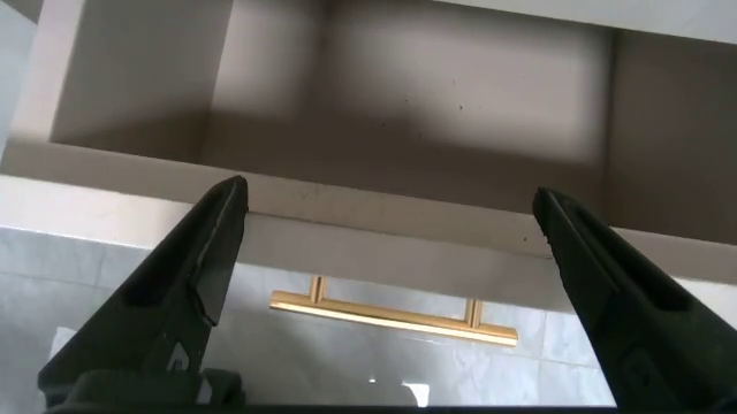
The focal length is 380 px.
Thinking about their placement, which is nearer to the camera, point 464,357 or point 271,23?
point 271,23

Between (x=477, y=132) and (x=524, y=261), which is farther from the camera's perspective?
(x=477, y=132)

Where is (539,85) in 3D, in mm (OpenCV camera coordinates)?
(148, -102, 318)

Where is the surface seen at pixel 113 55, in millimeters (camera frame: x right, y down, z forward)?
(-131, -78, 196)

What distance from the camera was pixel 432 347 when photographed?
26.02 inches

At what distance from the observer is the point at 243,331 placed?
26.18 inches

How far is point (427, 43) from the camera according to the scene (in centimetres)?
32.2

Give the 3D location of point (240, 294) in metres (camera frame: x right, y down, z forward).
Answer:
(-0.222, 0.159, 0.668)

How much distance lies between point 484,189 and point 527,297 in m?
0.181

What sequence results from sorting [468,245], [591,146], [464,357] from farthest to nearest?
[464,357], [591,146], [468,245]

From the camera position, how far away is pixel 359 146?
1.042 feet

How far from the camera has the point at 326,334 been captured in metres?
0.666

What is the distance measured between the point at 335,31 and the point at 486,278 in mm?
266

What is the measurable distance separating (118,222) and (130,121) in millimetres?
111

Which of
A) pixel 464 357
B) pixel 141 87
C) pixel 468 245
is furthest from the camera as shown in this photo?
pixel 464 357

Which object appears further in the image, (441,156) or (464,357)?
(464,357)

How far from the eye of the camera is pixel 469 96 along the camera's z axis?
31.9 cm

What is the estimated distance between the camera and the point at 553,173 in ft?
1.029

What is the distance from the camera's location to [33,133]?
0.539 feet

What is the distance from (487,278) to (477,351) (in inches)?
22.93

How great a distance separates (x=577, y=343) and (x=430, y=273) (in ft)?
2.146

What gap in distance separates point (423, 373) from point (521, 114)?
1.670ft

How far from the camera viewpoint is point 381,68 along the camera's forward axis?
0.322 m
